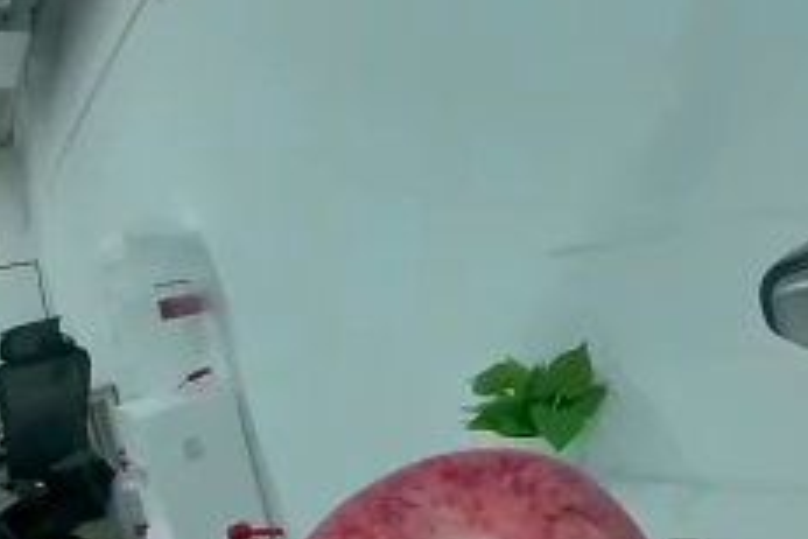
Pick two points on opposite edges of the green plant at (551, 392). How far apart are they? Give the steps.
Actual span ≈ 16.5 cm
Edge pixels: (477, 377), (601, 403)
Span in pixels = √((601 - 477)² + (403 - 377)²) = 127 px
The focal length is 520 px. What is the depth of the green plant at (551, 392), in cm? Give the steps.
Distance from the camera = focal length · actual span / span in pixels = 520 · 16.5 / 127 = 67.6 cm
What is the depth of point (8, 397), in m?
1.806
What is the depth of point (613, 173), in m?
0.617
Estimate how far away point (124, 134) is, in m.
1.802
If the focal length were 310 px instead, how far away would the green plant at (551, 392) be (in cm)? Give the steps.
Distance from the camera = focal length · actual span / span in pixels = 310 · 16.5 / 127 = 40.3 cm
